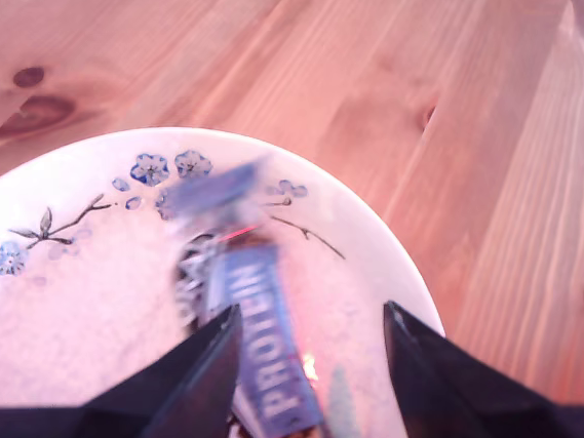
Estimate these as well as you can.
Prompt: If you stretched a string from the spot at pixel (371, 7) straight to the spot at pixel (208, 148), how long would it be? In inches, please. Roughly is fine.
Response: 6

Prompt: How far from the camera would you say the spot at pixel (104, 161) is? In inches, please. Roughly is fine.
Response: 7

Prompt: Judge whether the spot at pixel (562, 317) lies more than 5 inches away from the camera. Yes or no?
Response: Yes.

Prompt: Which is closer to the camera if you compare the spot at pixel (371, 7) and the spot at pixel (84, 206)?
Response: spot at pixel (84, 206)

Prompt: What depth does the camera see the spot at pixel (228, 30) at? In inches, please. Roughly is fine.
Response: 11

